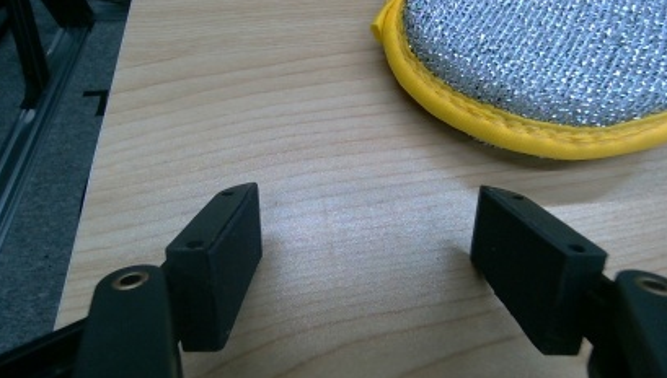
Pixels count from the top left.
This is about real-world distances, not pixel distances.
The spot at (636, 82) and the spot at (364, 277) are 4 inches apart.
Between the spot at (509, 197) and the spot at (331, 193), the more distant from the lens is the spot at (331, 193).
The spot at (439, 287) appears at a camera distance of 4 inches.
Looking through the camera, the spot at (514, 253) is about 3 inches away.
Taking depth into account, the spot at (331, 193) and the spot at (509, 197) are 2 inches apart.
